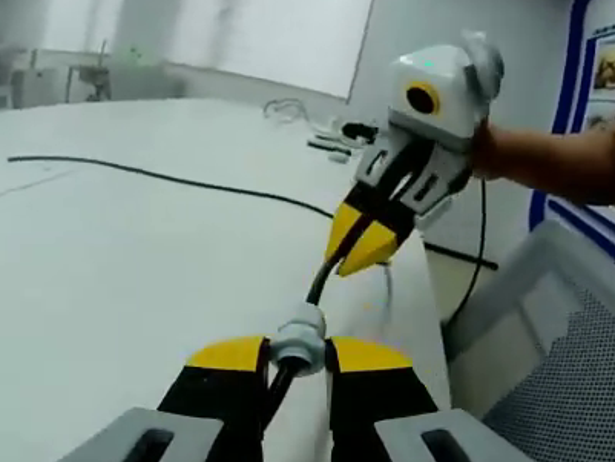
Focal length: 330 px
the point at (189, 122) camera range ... 3.5 ft
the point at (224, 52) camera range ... 7.7 ft
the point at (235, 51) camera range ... 7.6 ft
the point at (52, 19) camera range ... 7.9 ft
